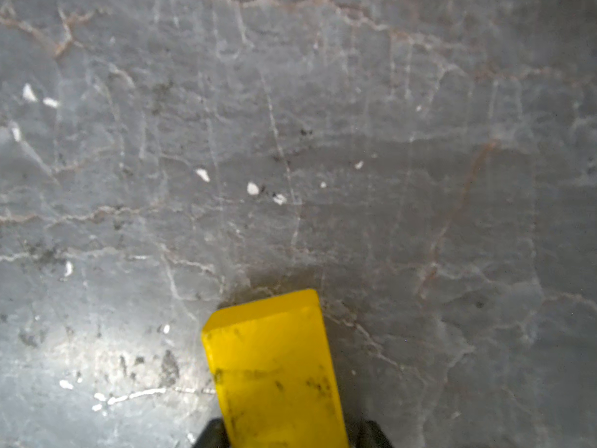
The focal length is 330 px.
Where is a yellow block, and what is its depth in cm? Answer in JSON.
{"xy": [266, 348], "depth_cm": 7.8}
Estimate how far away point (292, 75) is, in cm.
8.5
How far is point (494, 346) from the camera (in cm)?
9.6
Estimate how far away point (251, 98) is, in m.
0.086
